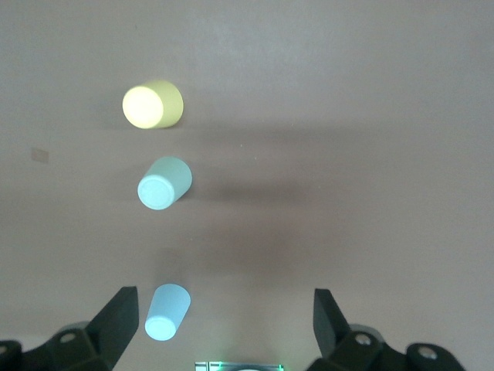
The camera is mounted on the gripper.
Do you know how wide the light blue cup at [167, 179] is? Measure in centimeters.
About 6.4 centimeters.
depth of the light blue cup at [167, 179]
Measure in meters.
About 0.444 meters.
